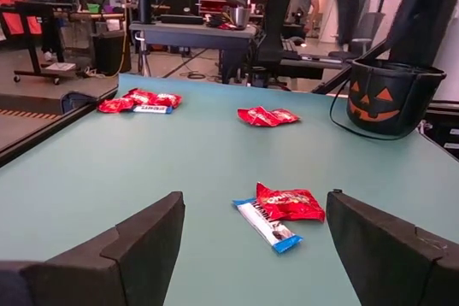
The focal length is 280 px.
Ignoring left-right and up-down, how far ahead of the fingers along the gripper's axis is the red candy packet seen at x=291, y=204? Roughly 20.3 cm.
Check: the red candy packet seen at x=291, y=204 lies to the left of the end effector? (Y/N) N.
